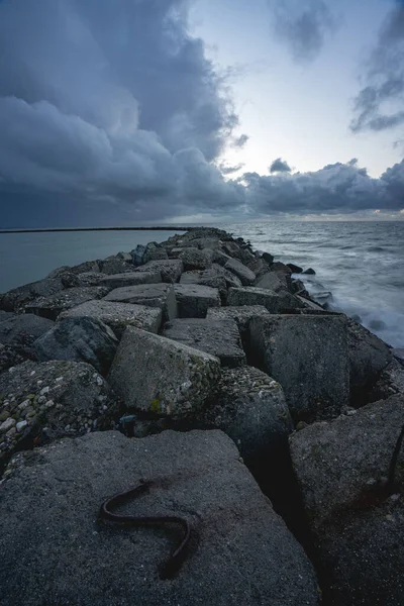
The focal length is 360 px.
1. Estimate the weathered stone at pixel column 162, row 375's real width, not how big it looks in the image. (Unit: m) Number only.
1.2
